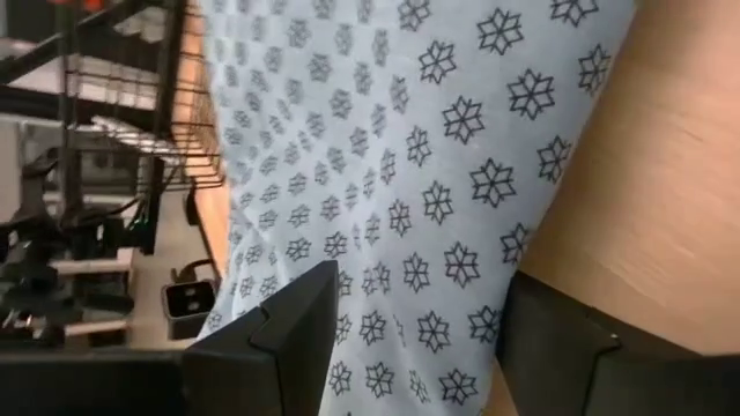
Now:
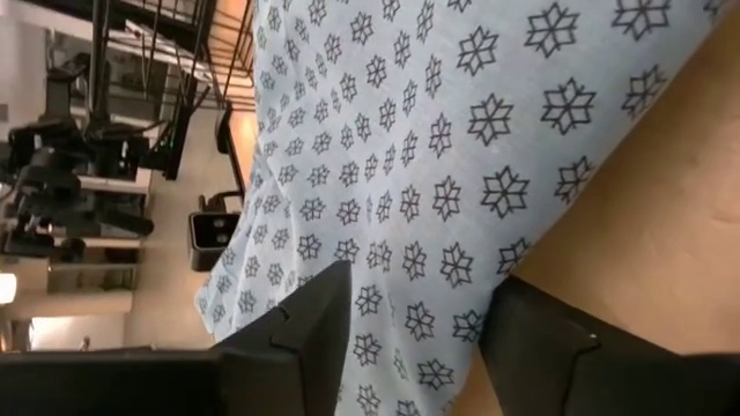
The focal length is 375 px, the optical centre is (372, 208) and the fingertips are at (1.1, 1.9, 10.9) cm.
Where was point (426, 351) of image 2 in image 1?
[445, 362]
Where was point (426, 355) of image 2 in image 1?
[445, 366]
